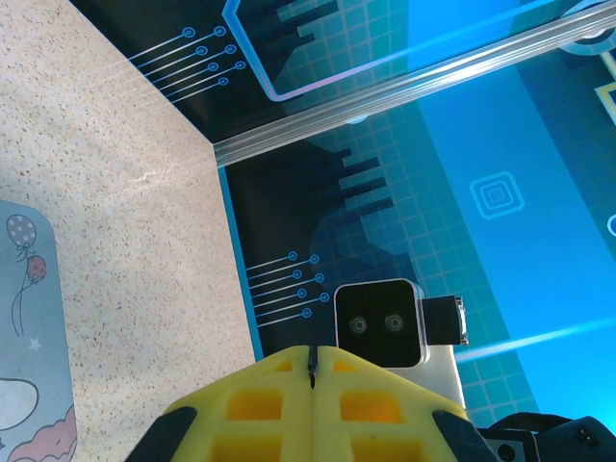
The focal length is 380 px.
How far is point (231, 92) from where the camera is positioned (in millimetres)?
655

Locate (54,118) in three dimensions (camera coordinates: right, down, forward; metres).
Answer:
(-0.230, -0.101, 0.336)

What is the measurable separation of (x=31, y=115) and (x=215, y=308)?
32.0cm

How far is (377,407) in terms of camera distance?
71 millimetres

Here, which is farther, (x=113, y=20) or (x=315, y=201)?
(x=315, y=201)

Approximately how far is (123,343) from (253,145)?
52.4 centimetres

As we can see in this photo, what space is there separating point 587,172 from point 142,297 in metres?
0.708

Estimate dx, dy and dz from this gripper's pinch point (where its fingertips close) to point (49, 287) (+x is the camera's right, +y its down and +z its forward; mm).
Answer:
(-132, -5, 95)

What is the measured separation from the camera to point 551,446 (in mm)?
193

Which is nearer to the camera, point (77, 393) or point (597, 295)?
point (77, 393)

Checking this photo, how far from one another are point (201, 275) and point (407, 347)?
400 mm

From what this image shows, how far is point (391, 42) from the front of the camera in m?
0.638

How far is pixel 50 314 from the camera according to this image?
0.184 metres

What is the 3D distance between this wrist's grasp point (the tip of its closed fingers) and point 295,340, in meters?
0.608

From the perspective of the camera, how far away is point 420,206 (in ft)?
2.252

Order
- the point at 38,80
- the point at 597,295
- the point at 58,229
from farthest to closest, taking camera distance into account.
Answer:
1. the point at 597,295
2. the point at 38,80
3. the point at 58,229

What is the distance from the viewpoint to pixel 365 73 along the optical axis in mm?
696

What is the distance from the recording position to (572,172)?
0.634m

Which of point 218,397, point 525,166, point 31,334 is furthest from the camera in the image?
point 525,166

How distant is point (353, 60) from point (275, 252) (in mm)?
379

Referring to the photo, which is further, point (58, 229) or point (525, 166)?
point (525, 166)

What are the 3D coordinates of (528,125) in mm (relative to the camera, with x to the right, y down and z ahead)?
(400, -190, 672)

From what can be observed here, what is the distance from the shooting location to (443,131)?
71.0 cm

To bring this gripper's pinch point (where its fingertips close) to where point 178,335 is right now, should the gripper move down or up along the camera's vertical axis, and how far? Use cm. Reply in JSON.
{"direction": "down", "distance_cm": 8.5}

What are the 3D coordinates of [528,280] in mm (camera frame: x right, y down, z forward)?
(363, 82, 611)

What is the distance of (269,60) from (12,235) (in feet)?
1.714

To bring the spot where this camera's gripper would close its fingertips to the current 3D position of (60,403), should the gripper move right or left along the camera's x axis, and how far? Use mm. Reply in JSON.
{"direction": "left", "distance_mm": 118}
